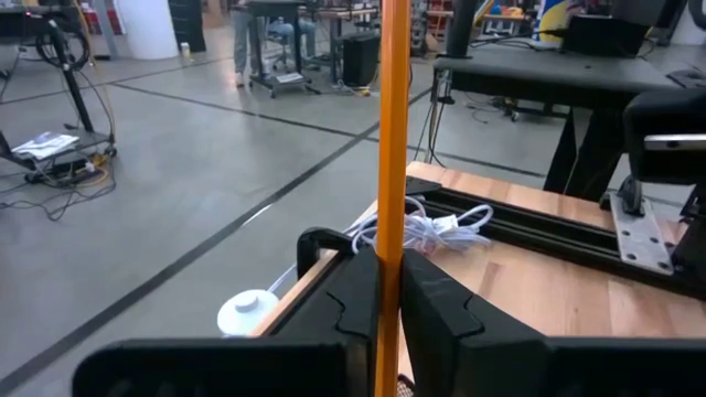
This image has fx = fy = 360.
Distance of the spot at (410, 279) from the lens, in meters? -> 0.08 m
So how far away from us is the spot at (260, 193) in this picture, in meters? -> 2.15 m
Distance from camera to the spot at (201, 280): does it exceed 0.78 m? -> Yep
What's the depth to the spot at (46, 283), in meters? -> 1.49 m
